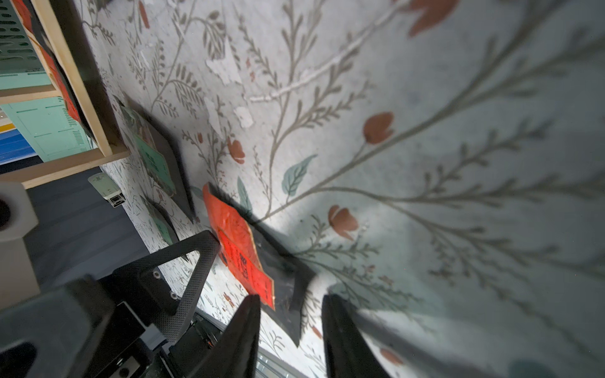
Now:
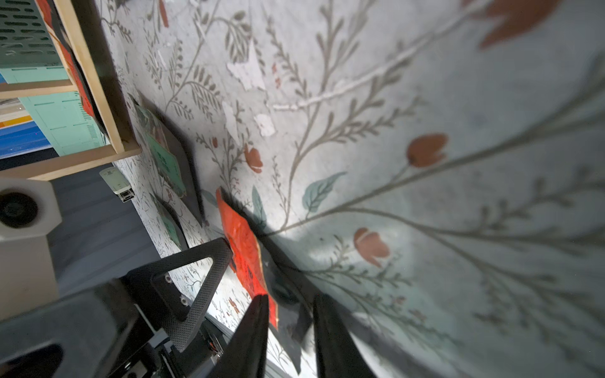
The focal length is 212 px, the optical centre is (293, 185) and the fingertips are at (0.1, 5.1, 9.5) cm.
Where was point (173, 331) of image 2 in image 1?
[164, 325]
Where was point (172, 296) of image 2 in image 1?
[161, 291]
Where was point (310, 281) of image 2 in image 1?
[294, 263]
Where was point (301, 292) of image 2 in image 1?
[292, 269]
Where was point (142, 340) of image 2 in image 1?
[132, 337]
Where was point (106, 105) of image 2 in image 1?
[91, 109]
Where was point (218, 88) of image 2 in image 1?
[199, 84]
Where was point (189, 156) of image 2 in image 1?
[176, 153]
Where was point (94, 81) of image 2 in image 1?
[78, 85]
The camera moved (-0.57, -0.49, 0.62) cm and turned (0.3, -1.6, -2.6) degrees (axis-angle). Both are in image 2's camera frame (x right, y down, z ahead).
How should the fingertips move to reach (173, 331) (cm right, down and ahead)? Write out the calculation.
Same point in image 1: (164, 325)
Lens distortion: small
Corrected for the turn = (164, 325) rotated by (-0.3, 1.6, 2.6) degrees = (165, 318)
Shift in y = 318 - 331 = -13 px
Pixels from centre = 318 - 185 = 133 px
Depth = (focal length · move down - pixels from centre · move ahead) / shift = (212 · (-0.49) - 133 · 0.62) / (-13) = (-103.88 - 82.46) / (-13) = -186.34 / (-13) = 14.3 cm
Right of the camera ≈ -8.1 cm
Down from the camera ≈ 9.2 cm
Offset = (right, down, depth) - fingertips = (-8.1, 9.2, 14.3) - (0.1, 5.1, 9.5) = (-8.2, 4.1, 4.8) cm
If I closed now, would that point be between the fingertips? no
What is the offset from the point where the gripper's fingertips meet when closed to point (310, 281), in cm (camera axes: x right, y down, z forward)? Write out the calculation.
Same point in image 1: (294, 263)
Lens distortion: small, but non-square pixels can throw off triangulation
Estimated depth ≈ 9.8 cm
Right of the camera ≈ 0.8 cm
Down from the camera ≈ 4.1 cm
Offset = (right, down, depth) - fingertips = (0.8, 4.1, 9.8) - (0.1, 5.1, 9.5) = (0.7, -1.0, 0.3) cm
If I closed now, would that point be between the fingertips? maybe
